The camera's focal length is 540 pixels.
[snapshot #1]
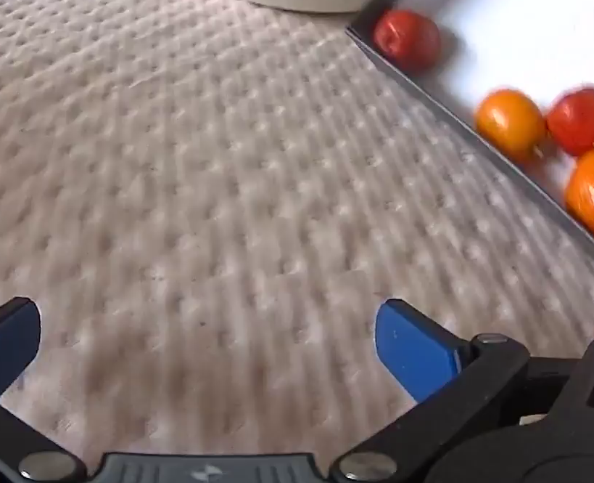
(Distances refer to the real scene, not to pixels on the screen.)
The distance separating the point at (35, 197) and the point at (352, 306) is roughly 136 mm.
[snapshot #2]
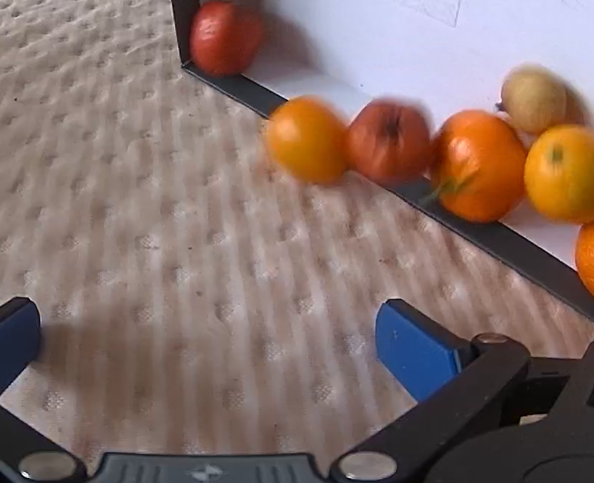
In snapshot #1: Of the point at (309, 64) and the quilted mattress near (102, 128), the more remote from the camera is the point at (309, 64).
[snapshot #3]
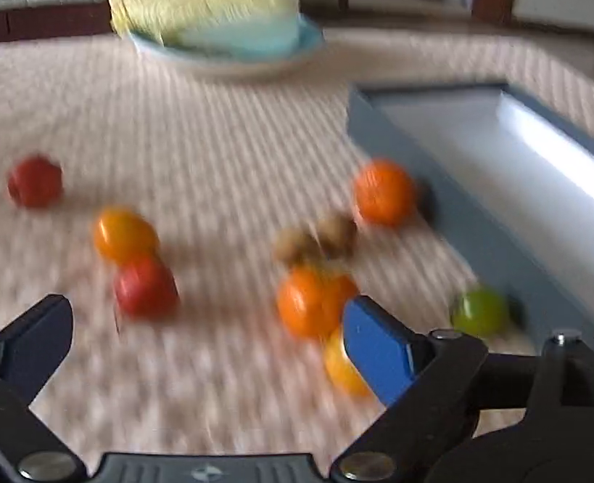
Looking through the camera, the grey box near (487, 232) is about 294 mm away.
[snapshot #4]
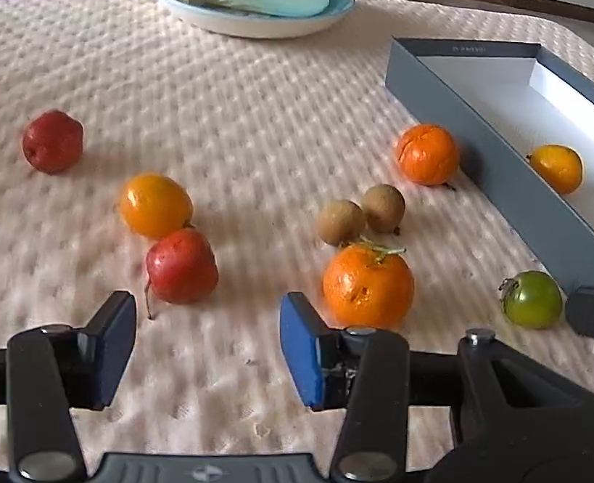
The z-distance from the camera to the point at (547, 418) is 71 mm.
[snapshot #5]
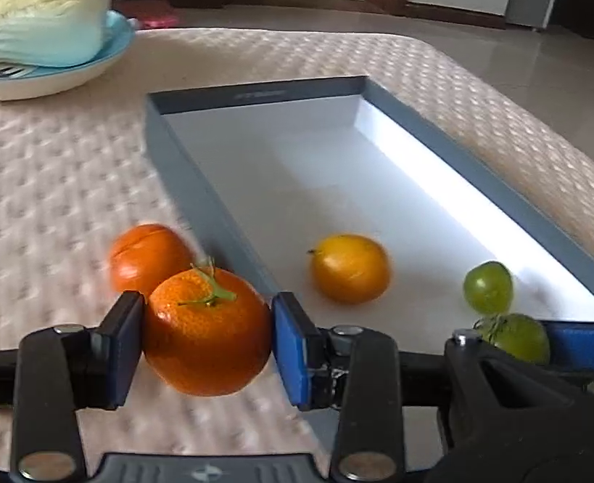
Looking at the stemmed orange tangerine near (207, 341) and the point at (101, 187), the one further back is the point at (101, 187).
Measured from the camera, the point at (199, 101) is 337 mm away.
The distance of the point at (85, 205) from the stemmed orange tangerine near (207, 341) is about 186 mm.
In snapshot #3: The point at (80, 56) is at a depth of 514 mm.
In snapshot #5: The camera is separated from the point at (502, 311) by 270 mm.
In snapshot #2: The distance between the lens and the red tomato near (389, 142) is 183 mm.
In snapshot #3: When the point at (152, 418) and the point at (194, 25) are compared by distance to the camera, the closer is the point at (152, 418).
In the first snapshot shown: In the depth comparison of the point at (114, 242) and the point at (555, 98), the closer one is the point at (114, 242).
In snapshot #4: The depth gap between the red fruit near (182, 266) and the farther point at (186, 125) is 123 mm.
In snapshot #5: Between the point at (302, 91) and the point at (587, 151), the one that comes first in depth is the point at (302, 91).
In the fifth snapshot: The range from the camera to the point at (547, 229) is 297 mm.
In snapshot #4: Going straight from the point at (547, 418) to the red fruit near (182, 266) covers 173 mm.
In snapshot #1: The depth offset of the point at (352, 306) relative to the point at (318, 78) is -110 mm.
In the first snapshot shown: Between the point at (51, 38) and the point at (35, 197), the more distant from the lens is the point at (51, 38).
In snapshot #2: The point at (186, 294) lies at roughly 170 mm from the camera.
